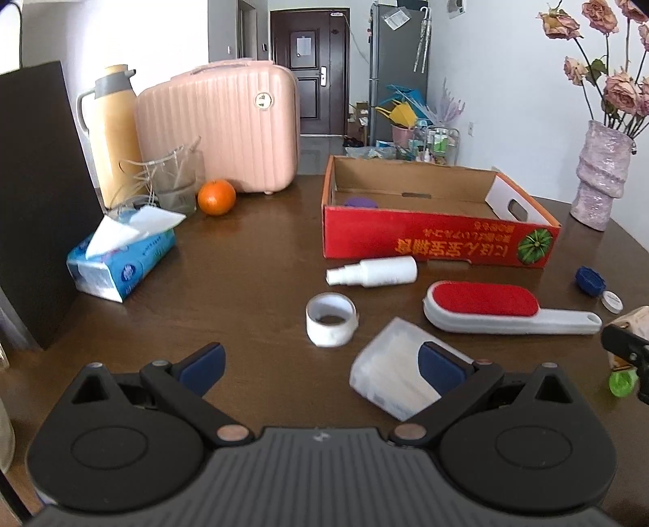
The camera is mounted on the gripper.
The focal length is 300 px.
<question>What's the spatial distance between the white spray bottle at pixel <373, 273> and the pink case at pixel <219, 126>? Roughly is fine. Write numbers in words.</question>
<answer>Three hundred fifty-eight millimetres.</answer>
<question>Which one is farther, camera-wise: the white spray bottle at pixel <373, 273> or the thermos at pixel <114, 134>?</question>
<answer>The thermos.</answer>
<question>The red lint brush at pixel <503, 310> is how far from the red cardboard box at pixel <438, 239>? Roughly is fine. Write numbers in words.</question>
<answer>One hundred twenty-two millimetres.</answer>
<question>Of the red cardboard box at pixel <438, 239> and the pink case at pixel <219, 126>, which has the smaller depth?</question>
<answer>The red cardboard box.</answer>
